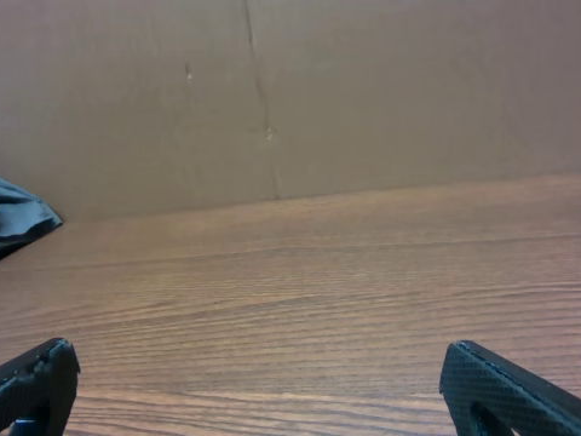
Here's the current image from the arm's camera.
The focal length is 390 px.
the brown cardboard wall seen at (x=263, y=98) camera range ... 57.1 centimeters
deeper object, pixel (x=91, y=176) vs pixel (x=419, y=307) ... Pixel (x=91, y=176)
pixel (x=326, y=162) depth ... 60.6 centimeters
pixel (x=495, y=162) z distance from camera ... 58.4 centimeters
